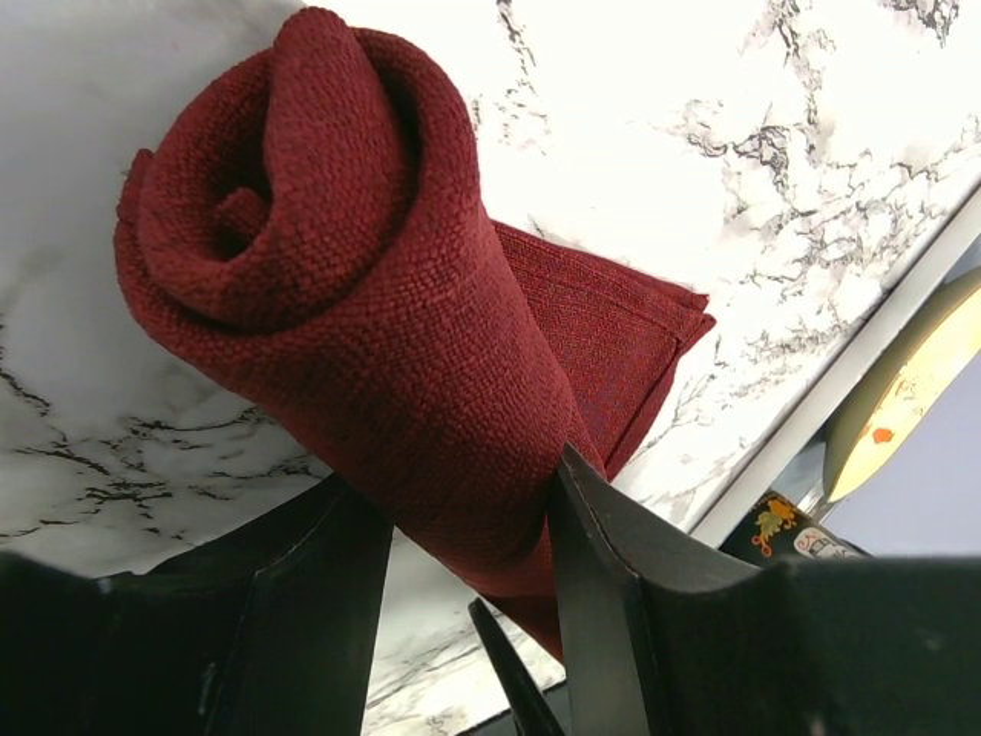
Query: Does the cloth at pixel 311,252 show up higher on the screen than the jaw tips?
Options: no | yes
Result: yes
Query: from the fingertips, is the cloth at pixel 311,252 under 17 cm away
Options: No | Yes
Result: Yes
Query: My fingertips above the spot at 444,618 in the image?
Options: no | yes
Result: yes
